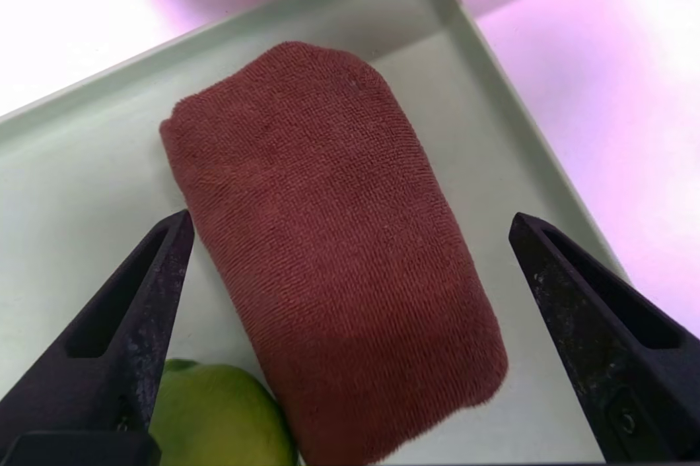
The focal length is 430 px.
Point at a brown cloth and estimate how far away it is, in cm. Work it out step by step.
Location: (327, 226)
Edge pixels: (250, 63), (423, 431)
Size in pixels = sqrt((423 - 250)^2 + (431 - 63)^2) = 407 px
Real size ≈ 12.4 cm
Depth = focal length * real size / size in pixels = 430 * 12.4 / 407 = 13.1 cm
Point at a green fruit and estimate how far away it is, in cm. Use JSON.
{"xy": [218, 428], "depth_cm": 11.5}
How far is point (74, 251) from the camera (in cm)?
18.1
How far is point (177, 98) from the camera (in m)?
0.192
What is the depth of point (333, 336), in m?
0.119
